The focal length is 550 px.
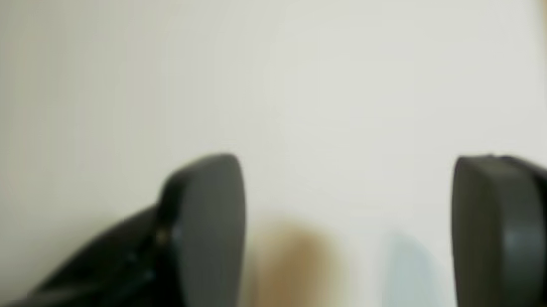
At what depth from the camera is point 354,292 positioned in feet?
0.58

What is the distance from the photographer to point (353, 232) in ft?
0.59

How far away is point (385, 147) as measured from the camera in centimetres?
17.7

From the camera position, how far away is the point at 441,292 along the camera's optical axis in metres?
0.17

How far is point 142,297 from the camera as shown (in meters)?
0.09

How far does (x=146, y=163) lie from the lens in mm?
215

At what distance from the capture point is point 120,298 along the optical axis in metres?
0.08

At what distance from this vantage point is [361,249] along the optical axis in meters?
0.18

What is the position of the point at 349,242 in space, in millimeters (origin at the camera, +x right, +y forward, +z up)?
(26, 180, -30)

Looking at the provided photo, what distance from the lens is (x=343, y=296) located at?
7.07 inches
